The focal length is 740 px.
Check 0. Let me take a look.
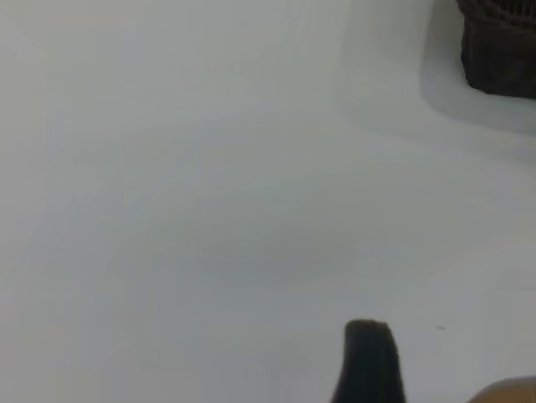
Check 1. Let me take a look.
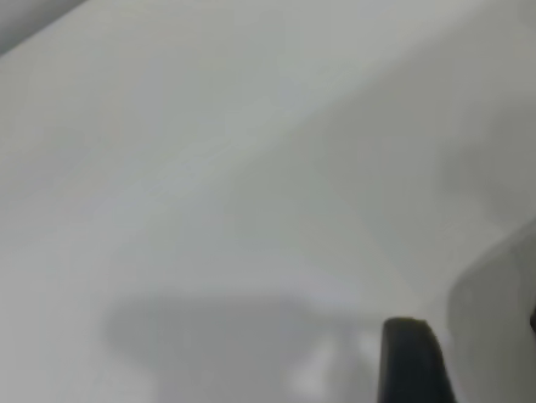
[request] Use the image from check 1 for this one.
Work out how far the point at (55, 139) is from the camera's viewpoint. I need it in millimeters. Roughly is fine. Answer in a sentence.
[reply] I'd say 390 mm.
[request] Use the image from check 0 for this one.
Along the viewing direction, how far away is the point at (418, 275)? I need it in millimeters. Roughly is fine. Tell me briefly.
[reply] Looks like 495 mm.
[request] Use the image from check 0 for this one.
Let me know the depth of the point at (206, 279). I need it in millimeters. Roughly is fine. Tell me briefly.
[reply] Maybe 500 mm.
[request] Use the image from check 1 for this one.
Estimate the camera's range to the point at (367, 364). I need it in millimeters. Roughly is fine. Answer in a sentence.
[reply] I'd estimate 366 mm.
